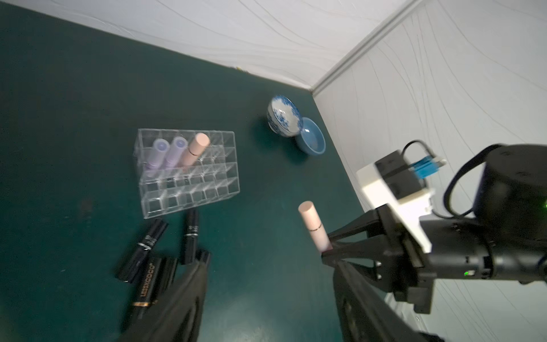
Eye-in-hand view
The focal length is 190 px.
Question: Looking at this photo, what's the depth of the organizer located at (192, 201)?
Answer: 0.321 meters.

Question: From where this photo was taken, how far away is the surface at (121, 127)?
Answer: 0.296 meters.

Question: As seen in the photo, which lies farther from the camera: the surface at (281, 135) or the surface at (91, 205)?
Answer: The surface at (281, 135).

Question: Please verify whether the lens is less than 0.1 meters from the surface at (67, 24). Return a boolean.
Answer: False

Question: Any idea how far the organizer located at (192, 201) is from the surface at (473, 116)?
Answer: 0.717 meters.

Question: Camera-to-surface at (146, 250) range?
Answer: 0.248 meters.

